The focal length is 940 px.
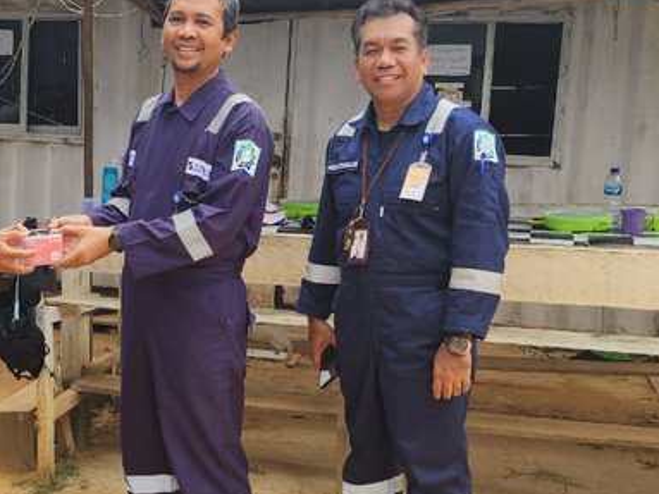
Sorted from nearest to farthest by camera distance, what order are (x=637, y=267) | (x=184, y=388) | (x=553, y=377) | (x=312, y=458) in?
(x=184, y=388)
(x=637, y=267)
(x=312, y=458)
(x=553, y=377)

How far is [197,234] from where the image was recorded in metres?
2.77

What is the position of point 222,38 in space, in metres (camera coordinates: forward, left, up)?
(2.93, 0.34, 0.66)

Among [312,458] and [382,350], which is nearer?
[382,350]

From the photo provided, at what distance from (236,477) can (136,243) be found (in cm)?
85

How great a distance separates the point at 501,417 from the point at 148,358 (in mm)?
2056

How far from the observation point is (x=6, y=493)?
4252mm

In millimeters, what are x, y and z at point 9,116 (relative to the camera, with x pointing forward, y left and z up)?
(7727, 2730, 1120)

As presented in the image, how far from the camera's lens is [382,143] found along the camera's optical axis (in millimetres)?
3097

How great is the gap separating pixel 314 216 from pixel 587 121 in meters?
3.24

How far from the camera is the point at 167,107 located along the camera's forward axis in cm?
303

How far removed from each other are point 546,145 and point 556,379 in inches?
69.1

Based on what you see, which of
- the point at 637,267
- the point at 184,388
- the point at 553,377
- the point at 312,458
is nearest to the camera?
the point at 184,388

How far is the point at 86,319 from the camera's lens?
4995 millimetres

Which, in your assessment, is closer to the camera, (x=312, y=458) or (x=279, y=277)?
(x=279, y=277)

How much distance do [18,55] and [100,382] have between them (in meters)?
4.02

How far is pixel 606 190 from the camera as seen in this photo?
5977 millimetres

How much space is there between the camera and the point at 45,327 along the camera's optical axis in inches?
169

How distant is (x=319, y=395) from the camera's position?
5.49 meters

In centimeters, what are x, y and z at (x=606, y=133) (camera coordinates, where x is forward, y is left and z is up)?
(731, -202, 84)

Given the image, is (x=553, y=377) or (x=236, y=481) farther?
(x=553, y=377)

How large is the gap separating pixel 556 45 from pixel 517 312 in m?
2.02

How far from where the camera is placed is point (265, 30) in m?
7.39
